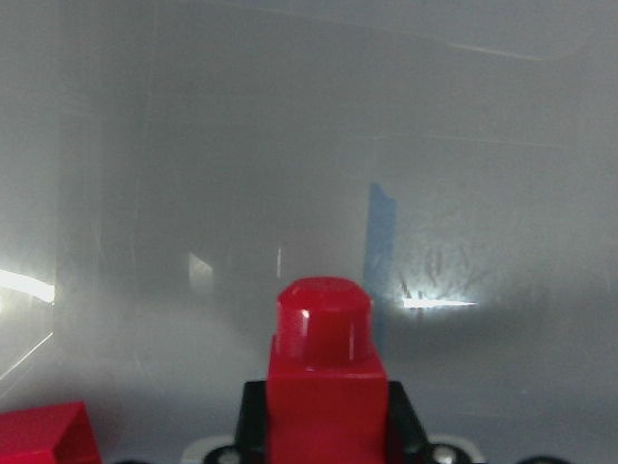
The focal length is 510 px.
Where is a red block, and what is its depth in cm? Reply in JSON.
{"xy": [325, 387], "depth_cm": 13.8}
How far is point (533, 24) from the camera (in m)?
0.200
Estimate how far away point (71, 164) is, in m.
0.208
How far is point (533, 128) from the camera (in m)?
0.207
